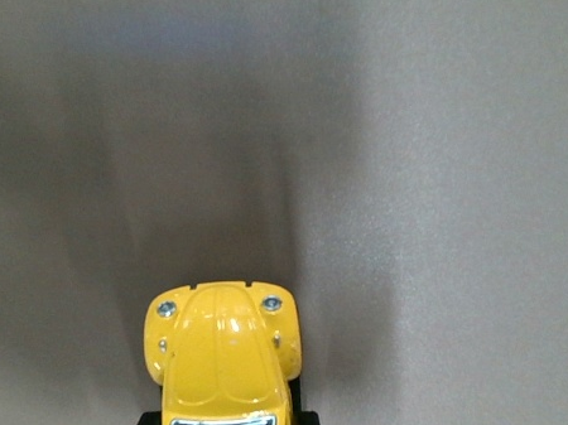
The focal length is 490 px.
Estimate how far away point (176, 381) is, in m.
0.128
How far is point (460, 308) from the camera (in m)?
0.158
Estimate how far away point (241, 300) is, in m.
0.136
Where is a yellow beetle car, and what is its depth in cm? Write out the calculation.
Pixel: (222, 339)
Edges: (162, 419), (290, 419)
Size in the image = 290 - 162 = 128 px
True size ≈ 3.3 cm
Depth = focal length · true size / size in the image = 490 · 3.3 / 128 = 12.6 cm
